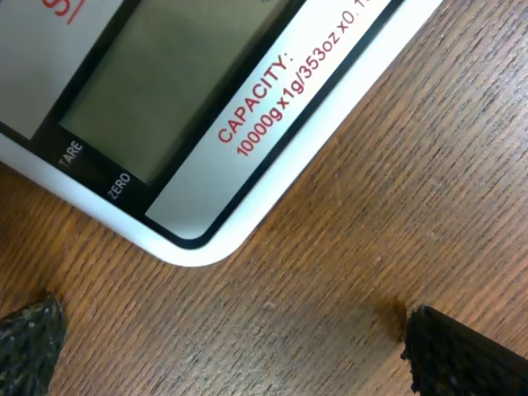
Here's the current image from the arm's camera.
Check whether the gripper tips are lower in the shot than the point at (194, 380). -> No.
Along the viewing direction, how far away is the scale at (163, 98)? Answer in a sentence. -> The depth is 6.8 centimeters.
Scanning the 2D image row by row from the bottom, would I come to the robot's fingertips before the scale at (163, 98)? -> Yes.
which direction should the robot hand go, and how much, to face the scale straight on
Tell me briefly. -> Approximately 1.4 centimeters left and 5.8 centimeters up.
